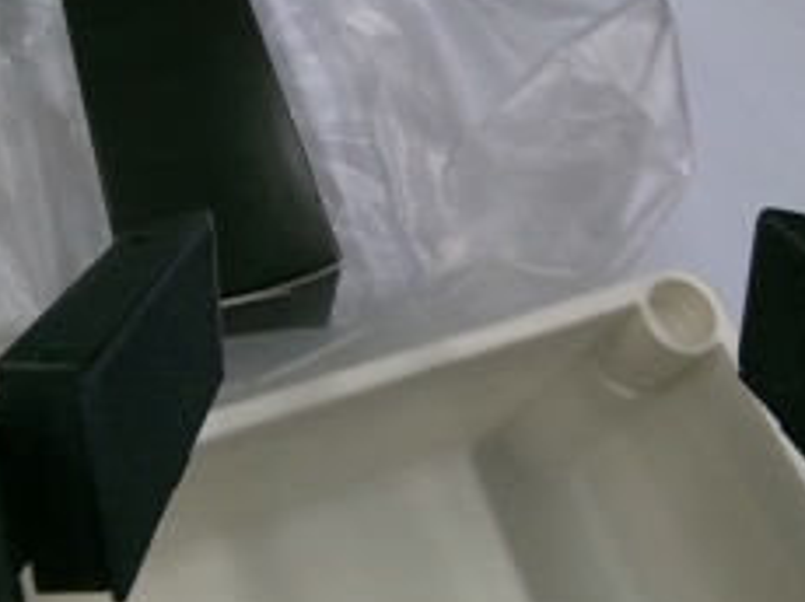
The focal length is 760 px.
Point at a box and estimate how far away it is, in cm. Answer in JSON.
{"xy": [173, 47], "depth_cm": 19.7}
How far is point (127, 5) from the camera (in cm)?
20.1
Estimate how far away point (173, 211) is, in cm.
17.5
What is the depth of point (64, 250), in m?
0.213
